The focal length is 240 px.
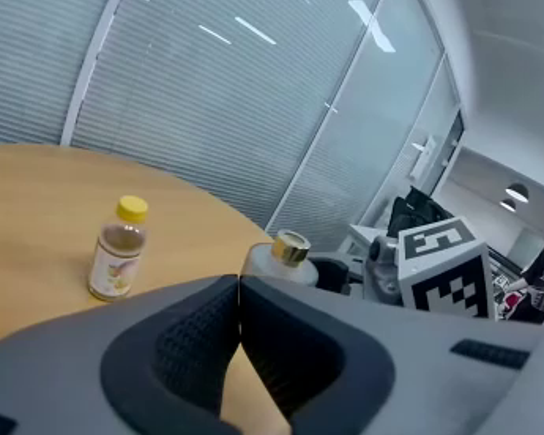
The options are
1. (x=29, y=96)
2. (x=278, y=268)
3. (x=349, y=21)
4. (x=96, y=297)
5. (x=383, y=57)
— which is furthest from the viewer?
(x=383, y=57)

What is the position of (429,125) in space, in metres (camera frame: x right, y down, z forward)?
(1.584, -0.827, 2.050)

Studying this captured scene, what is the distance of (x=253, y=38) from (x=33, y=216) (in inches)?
36.34

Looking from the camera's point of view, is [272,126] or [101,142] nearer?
[101,142]

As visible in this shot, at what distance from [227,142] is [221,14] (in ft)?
1.725

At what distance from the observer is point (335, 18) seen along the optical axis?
34.68 inches

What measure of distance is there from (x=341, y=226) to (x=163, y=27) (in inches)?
72.82

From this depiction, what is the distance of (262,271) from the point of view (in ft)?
0.634

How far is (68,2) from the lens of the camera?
0.362 meters

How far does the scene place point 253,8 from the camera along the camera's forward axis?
68.1 centimetres

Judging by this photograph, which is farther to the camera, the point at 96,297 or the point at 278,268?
the point at 96,297

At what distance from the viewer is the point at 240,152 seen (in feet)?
3.451

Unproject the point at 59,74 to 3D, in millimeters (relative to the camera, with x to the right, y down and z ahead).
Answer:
(-674, -423, 483)

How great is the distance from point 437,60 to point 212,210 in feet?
7.308

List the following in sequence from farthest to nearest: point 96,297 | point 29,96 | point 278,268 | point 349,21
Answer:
point 349,21 > point 29,96 > point 96,297 > point 278,268

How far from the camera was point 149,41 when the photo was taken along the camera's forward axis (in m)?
0.578

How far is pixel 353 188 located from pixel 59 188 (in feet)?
5.798

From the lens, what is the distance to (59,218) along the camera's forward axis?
15.13 inches

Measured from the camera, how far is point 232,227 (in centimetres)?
76.2

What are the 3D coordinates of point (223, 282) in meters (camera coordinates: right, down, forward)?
(-0.022, 0.031, 0.110)

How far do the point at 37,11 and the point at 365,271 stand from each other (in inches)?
39.30

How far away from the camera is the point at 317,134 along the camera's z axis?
1.245 meters

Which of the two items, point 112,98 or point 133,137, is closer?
point 112,98
